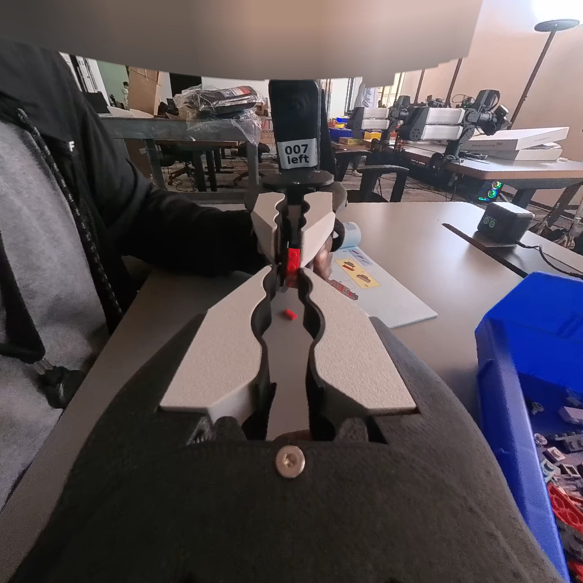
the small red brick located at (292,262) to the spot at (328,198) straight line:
95mm.
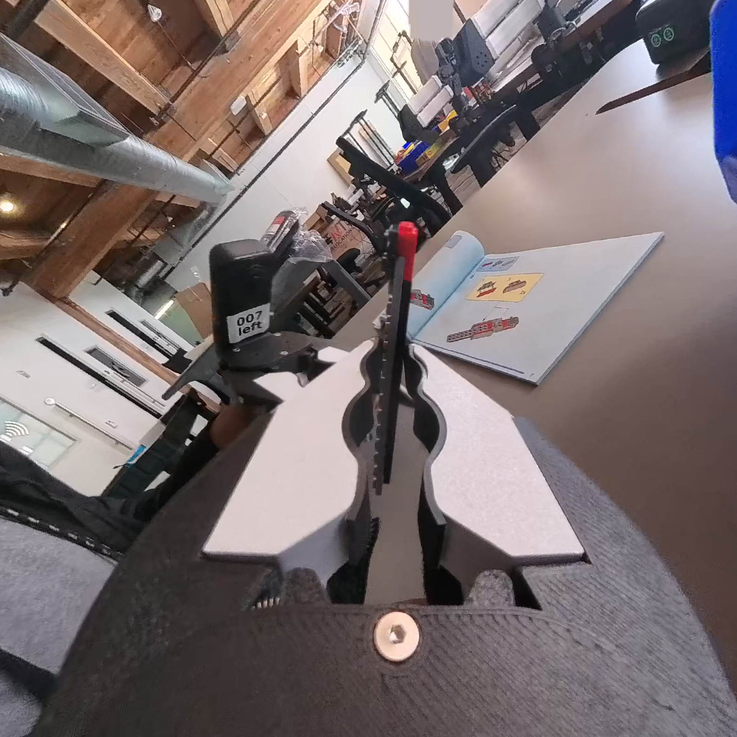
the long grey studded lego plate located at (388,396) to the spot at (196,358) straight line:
2052mm.
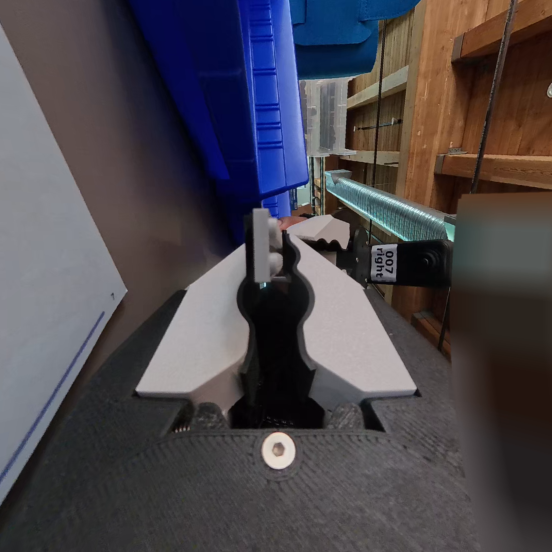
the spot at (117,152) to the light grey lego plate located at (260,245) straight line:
80mm.
